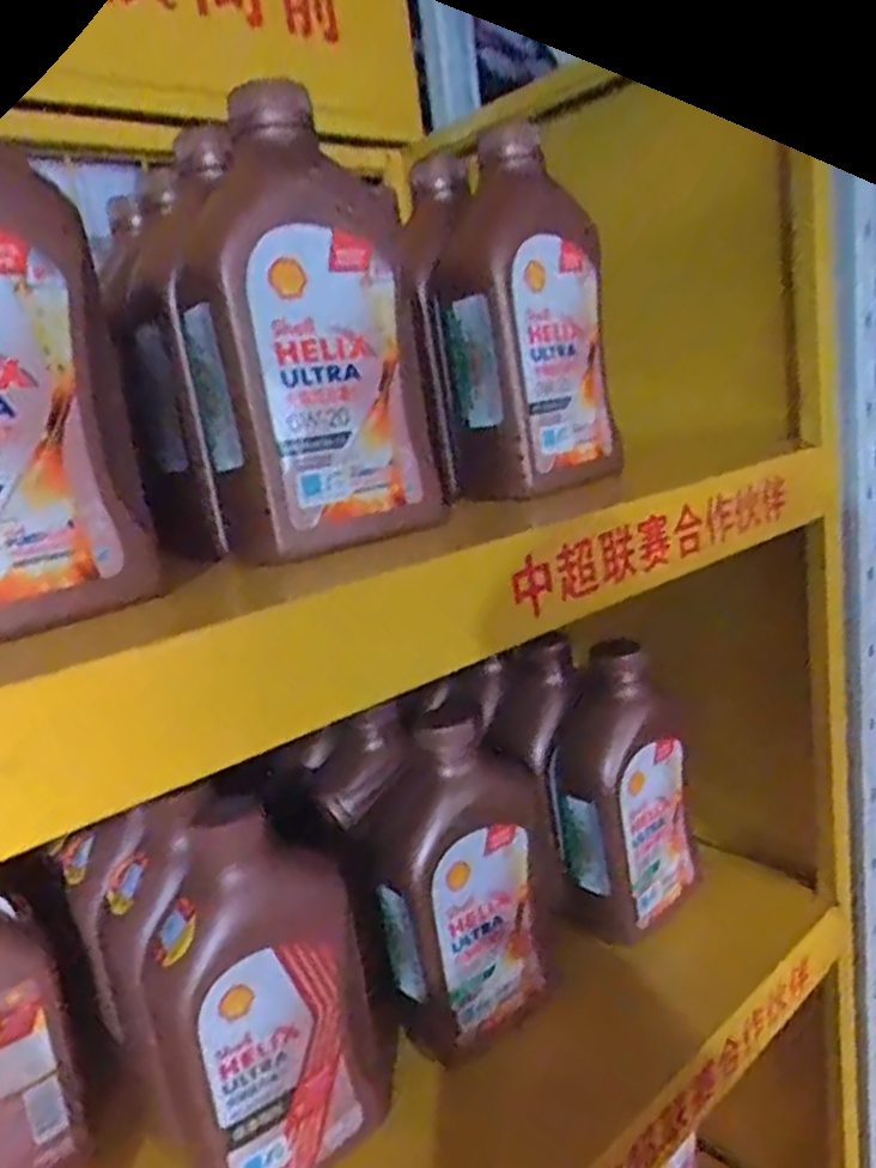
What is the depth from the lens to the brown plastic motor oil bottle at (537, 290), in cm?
53.2
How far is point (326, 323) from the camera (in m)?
0.386
